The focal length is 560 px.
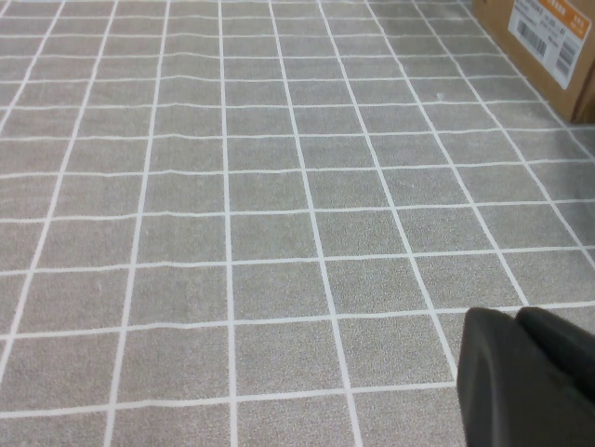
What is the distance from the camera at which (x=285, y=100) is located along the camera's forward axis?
1.358 feet

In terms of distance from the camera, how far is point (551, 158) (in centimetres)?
38.9

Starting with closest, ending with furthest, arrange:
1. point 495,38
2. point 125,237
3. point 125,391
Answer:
1. point 125,391
2. point 125,237
3. point 495,38

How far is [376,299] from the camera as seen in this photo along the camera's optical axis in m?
0.280

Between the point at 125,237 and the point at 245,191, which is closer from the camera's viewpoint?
the point at 125,237

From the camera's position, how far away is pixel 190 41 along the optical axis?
468 millimetres

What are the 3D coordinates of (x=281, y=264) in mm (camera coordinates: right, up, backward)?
(-7, -15, -289)

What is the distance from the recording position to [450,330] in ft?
0.888

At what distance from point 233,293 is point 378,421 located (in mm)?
90

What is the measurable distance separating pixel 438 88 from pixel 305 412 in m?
0.304

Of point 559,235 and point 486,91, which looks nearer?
point 559,235

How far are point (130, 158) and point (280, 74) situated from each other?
0.153 m

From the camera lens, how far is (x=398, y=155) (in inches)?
14.75

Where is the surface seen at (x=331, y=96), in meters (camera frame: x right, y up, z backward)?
(0.028, 0.105, -0.423)

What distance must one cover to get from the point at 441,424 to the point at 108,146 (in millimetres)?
250

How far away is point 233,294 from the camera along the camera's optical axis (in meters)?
0.272

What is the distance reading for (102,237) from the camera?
29.1 cm
